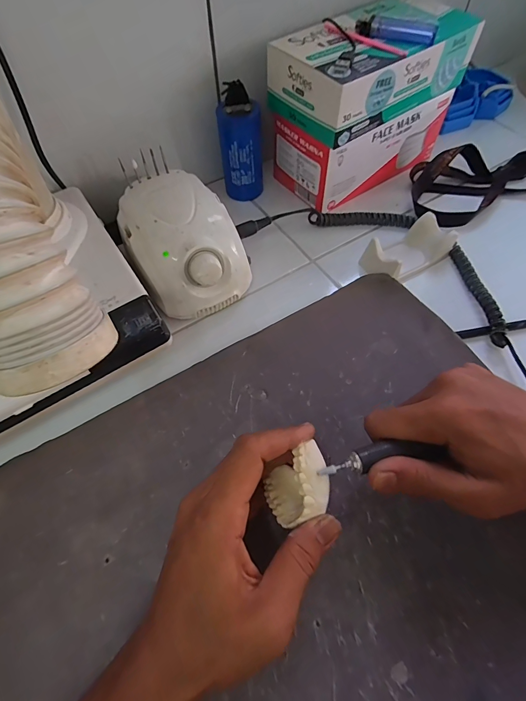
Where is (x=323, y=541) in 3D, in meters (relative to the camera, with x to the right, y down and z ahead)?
(0.037, 0.116, 0.219)

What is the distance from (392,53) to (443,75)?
0.306 ft

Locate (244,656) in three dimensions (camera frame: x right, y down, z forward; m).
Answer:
(-0.009, 0.156, 0.184)

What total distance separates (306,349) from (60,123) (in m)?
0.34

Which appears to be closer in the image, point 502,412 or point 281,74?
point 502,412

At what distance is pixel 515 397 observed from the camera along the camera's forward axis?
23.5 centimetres

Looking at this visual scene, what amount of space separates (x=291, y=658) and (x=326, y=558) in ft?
0.21

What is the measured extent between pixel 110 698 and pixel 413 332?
34.2 centimetres

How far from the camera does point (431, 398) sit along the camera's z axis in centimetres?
24.1

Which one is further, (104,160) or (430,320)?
(104,160)

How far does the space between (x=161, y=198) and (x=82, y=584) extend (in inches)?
12.96

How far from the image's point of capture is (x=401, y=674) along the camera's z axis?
0.754 feet

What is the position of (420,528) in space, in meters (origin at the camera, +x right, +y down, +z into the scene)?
(0.118, 0.133, 0.270)

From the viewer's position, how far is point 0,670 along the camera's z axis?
239 mm

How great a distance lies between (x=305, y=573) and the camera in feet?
0.67

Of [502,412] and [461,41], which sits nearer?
[502,412]

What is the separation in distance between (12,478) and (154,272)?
0.696 ft

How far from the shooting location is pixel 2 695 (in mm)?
231

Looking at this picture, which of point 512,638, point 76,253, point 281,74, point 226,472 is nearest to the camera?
point 226,472

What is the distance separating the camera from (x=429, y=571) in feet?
0.84

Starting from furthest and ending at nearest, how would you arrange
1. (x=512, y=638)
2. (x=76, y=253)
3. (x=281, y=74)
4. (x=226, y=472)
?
1. (x=281, y=74)
2. (x=76, y=253)
3. (x=512, y=638)
4. (x=226, y=472)

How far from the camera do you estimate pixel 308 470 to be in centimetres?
22.8

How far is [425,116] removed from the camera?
0.43 meters
